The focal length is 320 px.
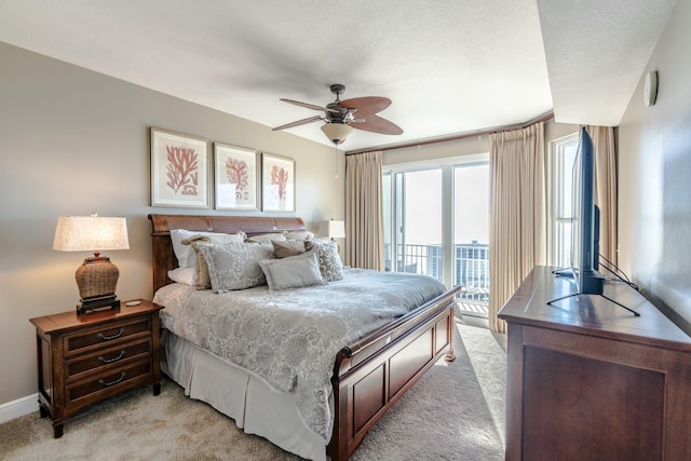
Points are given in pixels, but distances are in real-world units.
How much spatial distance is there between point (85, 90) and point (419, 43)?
106 inches

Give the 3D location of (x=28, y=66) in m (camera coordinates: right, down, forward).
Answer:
(-2.33, -1.21, 2.34)

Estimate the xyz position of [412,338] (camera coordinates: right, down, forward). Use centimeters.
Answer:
(52, 83, 245)

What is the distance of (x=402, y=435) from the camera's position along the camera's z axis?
207 centimetres

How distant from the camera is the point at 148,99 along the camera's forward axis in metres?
3.00

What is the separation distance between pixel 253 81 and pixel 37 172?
1.79m

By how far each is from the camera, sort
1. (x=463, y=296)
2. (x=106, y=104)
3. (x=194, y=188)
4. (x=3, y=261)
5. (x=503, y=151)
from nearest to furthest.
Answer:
1. (x=3, y=261)
2. (x=106, y=104)
3. (x=194, y=188)
4. (x=503, y=151)
5. (x=463, y=296)

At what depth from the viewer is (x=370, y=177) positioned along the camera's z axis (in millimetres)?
5188

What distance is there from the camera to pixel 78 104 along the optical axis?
102 inches

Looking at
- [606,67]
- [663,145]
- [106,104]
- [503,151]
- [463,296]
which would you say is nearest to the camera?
[663,145]

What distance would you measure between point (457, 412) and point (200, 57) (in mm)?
3278

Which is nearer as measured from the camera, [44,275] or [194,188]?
[44,275]

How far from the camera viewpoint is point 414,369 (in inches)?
99.9

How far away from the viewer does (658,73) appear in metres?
1.50

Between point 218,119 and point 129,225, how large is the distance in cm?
149

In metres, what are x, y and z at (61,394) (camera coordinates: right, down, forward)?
(-1.84, 1.06, 2.06)

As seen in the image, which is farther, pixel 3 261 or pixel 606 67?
pixel 3 261

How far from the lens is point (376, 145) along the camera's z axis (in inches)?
202

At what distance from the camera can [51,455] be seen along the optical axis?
1.90 meters

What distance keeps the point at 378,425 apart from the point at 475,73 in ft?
9.25

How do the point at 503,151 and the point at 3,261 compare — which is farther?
the point at 503,151

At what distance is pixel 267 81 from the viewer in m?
2.84

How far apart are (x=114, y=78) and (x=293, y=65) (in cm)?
161
